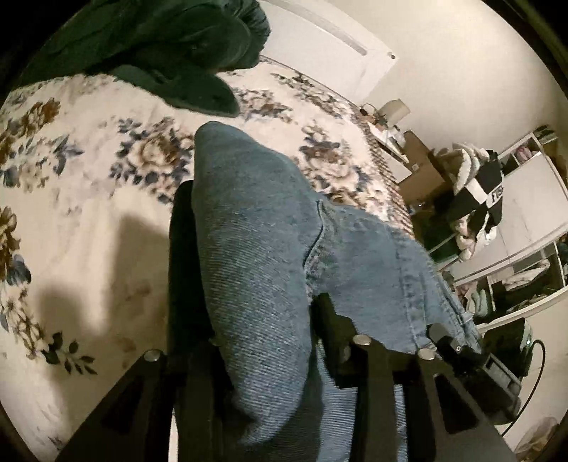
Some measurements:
distance the surface at (x=427, y=177) and the surface at (x=111, y=199)
Use centimeters. Round it.
Approx. 170 cm.
Does the surface at (x=427, y=177) lie farther from the camera than the surface at (x=126, y=92)?
Yep.
How far is the surface at (x=164, y=164) from me, looking through this camera? Use centimeters. Round it.
Approx. 32 cm.
Camera distance of the surface at (x=451, y=274)? Use centimeters. Round it.
Approx. 190 cm.
i need the depth for the surface at (x=111, y=199)
Use centimeters. Round it.
Approx. 24 cm.
The surface at (x=285, y=142) vs the surface at (x=137, y=184), which is nearer the lens?
The surface at (x=137, y=184).
